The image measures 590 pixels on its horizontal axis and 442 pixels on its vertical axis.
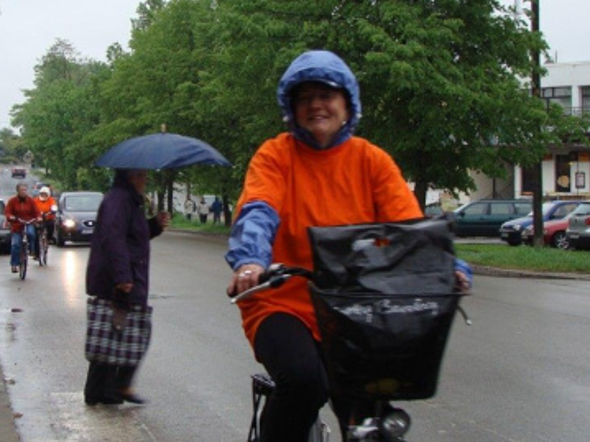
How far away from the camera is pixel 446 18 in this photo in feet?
94.0

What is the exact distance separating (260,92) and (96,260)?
23776 mm

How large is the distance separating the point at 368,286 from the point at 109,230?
208 inches

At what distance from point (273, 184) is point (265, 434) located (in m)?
0.83

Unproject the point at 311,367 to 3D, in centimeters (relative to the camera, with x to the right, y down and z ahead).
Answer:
(5, 46, 351)

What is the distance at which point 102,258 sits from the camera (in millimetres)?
8265

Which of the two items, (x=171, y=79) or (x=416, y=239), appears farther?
(x=171, y=79)

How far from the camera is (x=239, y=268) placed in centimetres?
346

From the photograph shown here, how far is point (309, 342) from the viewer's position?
360 cm

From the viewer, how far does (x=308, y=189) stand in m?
3.81

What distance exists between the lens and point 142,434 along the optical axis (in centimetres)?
742

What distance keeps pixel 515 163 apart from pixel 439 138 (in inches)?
110

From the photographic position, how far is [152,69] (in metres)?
52.6

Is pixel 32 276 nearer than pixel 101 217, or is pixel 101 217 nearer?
pixel 101 217

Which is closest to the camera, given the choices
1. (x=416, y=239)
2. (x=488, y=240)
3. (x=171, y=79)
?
(x=416, y=239)

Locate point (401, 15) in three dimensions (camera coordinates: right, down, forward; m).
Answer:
(2.63, -5.06, 27.37)

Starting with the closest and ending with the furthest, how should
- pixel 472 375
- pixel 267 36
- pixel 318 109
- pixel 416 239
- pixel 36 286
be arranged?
pixel 416 239
pixel 318 109
pixel 472 375
pixel 36 286
pixel 267 36

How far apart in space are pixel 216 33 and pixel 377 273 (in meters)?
33.0

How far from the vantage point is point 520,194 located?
5840cm

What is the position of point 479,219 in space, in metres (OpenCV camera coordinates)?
(7.09, -0.07, 43.20)

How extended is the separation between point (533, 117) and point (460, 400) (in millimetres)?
21156

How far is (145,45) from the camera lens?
181 ft

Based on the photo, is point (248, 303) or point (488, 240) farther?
point (488, 240)
